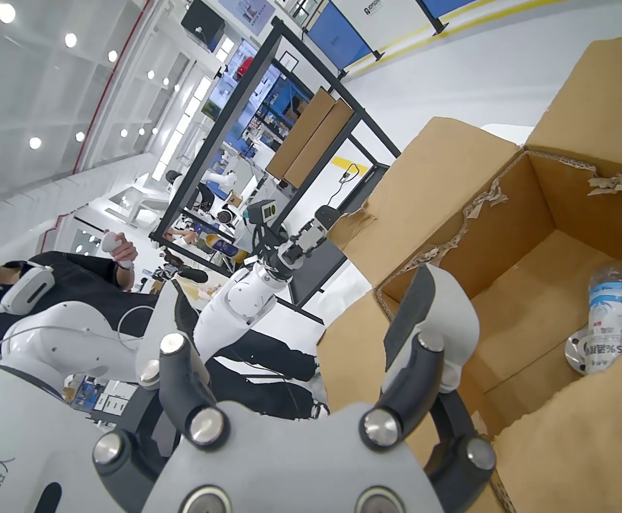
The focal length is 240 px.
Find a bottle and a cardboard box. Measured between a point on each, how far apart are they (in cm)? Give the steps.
Bottle: at (223, 246), depth ≈ 93.8 cm
Cardboard box: at (322, 102), depth ≈ 72.5 cm
Difference across the image ≈ 59.1 cm
Depth difference = 93.8 − 72.5 = 21.3 cm
Straight-line distance = √(difference across the image² + depth difference²) = √(59.1² + 21.3²) = 62.8 cm
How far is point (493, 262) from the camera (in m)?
0.323
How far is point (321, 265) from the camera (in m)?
1.056
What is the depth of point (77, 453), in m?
0.236
